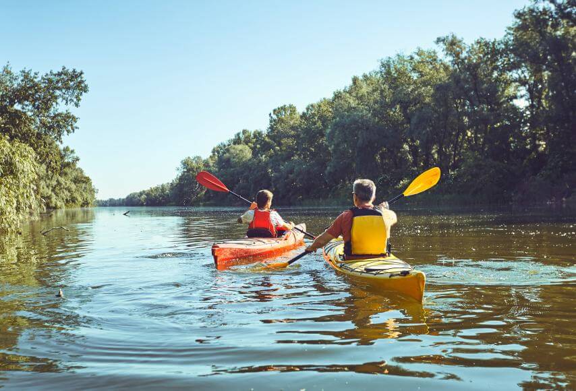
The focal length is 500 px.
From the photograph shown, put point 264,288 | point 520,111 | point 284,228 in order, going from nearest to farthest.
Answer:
point 264,288 → point 284,228 → point 520,111

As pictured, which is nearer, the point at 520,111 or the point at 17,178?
the point at 17,178

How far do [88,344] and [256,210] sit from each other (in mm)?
5977

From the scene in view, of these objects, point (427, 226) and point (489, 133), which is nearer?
point (427, 226)

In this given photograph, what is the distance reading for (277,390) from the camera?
2.98m

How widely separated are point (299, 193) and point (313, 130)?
293 inches

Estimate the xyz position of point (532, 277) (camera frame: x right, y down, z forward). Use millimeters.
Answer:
(3296, 1105, 6762)

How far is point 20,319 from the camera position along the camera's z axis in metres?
4.86

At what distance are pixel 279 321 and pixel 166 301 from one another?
1.70 m

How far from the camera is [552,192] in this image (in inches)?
1184

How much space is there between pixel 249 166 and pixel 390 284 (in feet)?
215

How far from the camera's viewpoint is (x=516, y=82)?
34.5 m

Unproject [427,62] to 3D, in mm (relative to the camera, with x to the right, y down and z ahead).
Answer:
(11877, -11305, 42562)

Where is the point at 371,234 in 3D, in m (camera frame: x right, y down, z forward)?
(1.07, 0.51, 6.46)

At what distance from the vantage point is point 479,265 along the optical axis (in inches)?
315

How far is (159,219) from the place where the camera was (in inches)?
1264

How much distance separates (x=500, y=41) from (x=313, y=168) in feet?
82.2

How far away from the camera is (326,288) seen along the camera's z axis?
653 cm

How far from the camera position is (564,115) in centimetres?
2941

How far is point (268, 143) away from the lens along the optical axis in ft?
242

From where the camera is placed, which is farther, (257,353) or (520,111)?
(520,111)

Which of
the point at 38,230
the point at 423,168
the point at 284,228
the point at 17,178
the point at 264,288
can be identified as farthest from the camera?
the point at 423,168

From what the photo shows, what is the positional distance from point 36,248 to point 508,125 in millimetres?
30034
